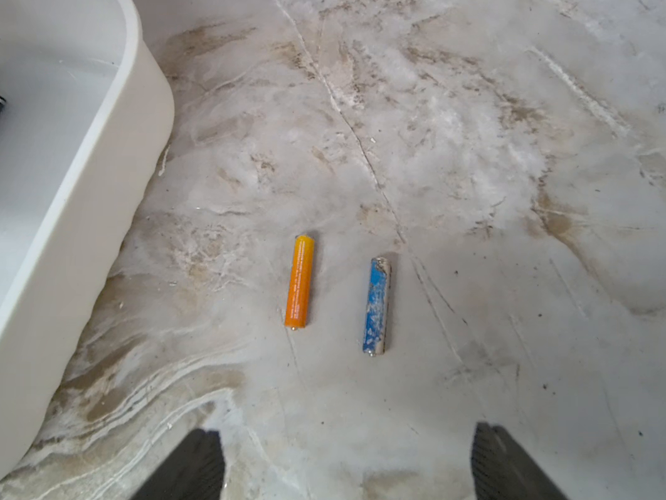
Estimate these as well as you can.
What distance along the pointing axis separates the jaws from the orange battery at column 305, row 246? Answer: About 12 cm
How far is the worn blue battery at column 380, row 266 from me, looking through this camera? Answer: About 21 cm
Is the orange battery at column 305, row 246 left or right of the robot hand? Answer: Left
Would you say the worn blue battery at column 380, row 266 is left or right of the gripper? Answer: Right
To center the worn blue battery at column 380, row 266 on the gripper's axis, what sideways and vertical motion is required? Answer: Right: 1 cm, down: 3 cm
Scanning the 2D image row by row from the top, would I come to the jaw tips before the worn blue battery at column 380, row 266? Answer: No
